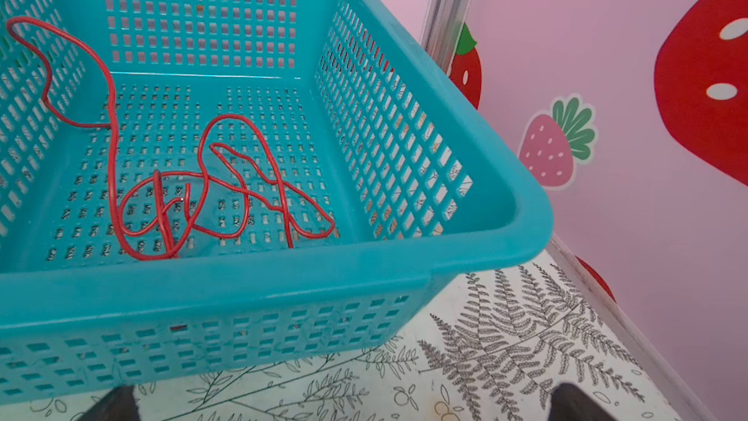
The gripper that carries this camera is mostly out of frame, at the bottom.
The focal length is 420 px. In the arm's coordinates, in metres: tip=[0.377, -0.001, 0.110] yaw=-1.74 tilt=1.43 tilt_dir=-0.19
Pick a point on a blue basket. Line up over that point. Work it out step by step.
Blue basket: pixel (142, 300)
Going straight down, the gripper lands: below the image
Error right in the image ≈ -0.050 m
Error up in the image ≈ 0.019 m
Image right, in the arm's axes = (cos(yaw), sin(yaw)) = (cos(-1.74), sin(-1.74)) = (-0.168, -0.986)
Image up, in the arm's axes = (-sin(yaw), cos(yaw)) = (0.986, -0.168)
Move = error right × image right + error up × image up = -0.050 × (-0.168, -0.986) + 0.019 × (0.986, -0.168) = (0.027, 0.046) m
Target = tip + move = (0.377, -0.001) + (0.027, 0.046) = (0.404, 0.045) m
Length of the move = √(0.027² + 0.046²) = 0.053 m
Already lined up (within 0.02 m)? 0.053 ≥ 0.02, so no
